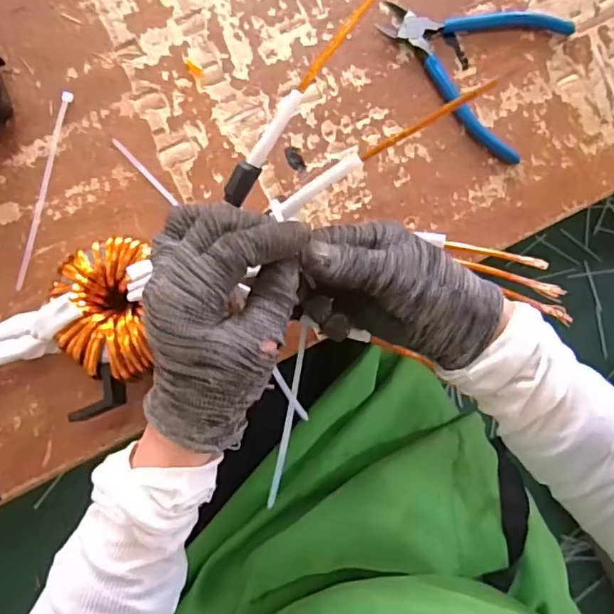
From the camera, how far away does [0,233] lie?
1.277 ft

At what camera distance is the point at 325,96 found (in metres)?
0.40

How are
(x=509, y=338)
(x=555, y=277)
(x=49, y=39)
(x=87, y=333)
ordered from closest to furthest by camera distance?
1. (x=509, y=338)
2. (x=87, y=333)
3. (x=49, y=39)
4. (x=555, y=277)

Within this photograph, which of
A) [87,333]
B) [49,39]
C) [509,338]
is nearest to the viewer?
[509,338]

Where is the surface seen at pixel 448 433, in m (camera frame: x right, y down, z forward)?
(0.133, 0.117, 0.516)

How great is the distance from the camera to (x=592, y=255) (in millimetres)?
1161

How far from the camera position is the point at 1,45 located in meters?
0.38

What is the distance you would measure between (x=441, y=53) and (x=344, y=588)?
394mm

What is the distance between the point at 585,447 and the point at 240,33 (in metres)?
0.37

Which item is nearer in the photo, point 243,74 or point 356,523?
point 243,74

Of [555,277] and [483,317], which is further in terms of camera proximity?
[555,277]

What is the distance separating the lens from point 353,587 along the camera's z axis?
381 mm

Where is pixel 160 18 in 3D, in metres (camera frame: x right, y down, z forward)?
(-0.111, -0.220, 0.390)

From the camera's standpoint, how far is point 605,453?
12.83 inches

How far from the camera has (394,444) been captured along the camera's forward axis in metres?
0.50

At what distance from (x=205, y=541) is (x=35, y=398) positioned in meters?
0.18

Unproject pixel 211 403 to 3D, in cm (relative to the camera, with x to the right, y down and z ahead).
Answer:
(-4.9, 4.9, 28.2)

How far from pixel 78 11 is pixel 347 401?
0.39 metres

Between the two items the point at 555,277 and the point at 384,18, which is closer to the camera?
the point at 384,18

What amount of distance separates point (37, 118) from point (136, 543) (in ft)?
0.98

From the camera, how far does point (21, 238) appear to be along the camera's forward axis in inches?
15.36

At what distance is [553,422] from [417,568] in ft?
0.54

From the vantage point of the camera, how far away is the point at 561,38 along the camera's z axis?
0.40 meters
